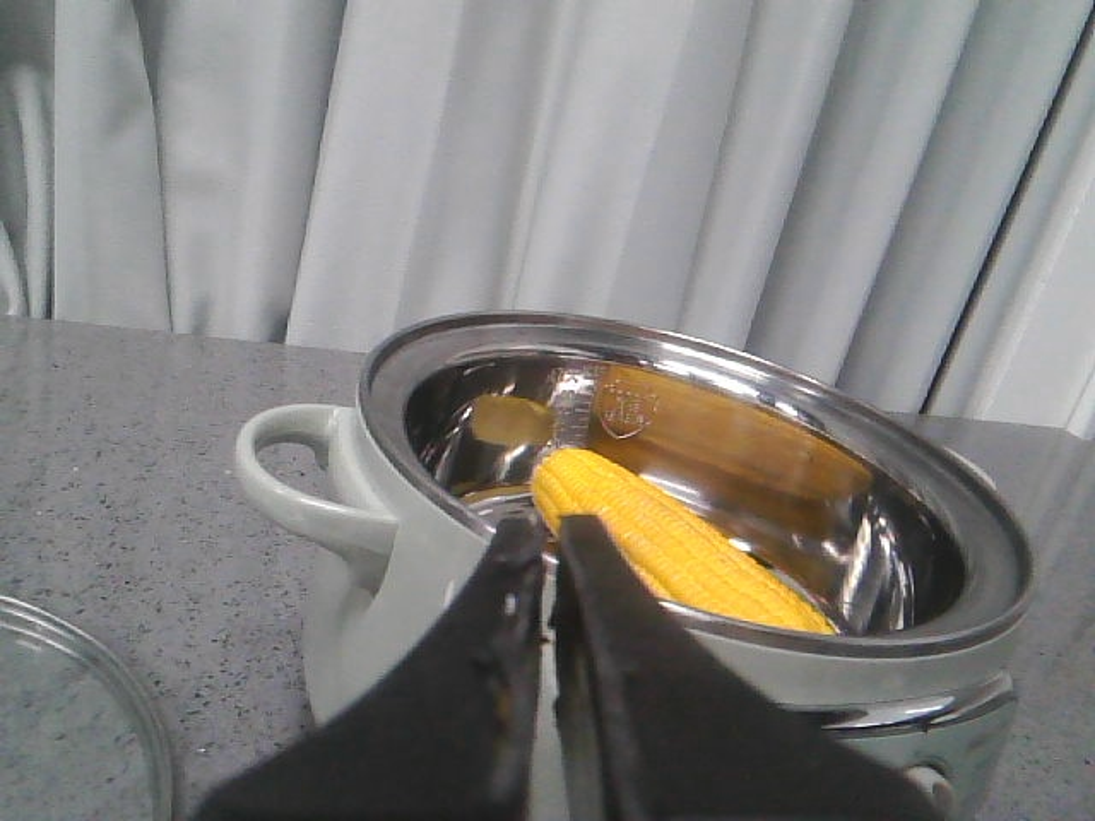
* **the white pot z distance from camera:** 23 centimetres
